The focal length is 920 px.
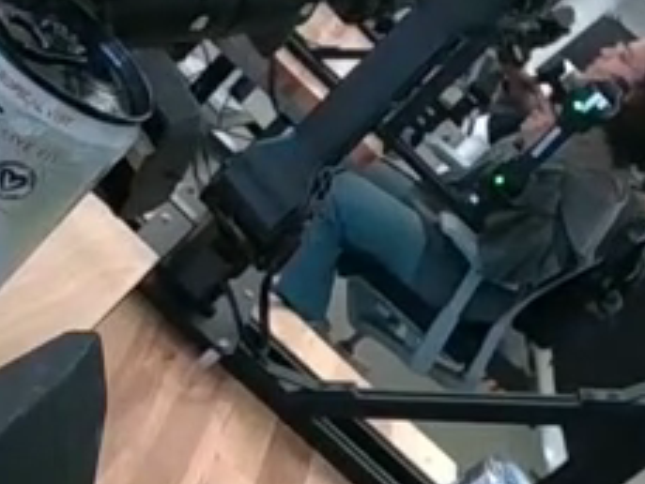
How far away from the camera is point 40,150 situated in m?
0.197

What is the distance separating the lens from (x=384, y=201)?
225.5 cm

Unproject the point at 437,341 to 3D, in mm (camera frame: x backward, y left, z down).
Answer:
(-2408, -303, 261)

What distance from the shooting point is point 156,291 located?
0.777 m

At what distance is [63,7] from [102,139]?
0.039 metres

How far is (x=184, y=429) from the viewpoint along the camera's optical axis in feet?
2.269

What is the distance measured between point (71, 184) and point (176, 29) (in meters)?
0.164

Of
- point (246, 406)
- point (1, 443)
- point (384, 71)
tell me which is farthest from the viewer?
point (246, 406)

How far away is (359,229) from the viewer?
2.304 metres

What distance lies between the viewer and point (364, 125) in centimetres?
70.5

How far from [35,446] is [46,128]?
122 mm

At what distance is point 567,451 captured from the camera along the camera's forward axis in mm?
835

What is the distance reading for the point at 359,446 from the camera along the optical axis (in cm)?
85.6

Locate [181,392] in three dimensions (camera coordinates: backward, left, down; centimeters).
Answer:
(-72.5, 11.1, 11.8)

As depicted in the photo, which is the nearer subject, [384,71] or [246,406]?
[384,71]

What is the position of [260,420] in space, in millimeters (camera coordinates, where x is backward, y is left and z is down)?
(-781, 53, 151)

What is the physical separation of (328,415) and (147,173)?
0.520m

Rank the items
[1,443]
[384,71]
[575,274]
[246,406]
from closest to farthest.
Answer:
1. [1,443]
2. [384,71]
3. [246,406]
4. [575,274]

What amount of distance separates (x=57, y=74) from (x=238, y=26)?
194mm

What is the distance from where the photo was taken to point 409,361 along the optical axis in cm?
248.1

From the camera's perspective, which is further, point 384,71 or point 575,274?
point 575,274

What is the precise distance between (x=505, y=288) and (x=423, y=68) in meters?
1.654
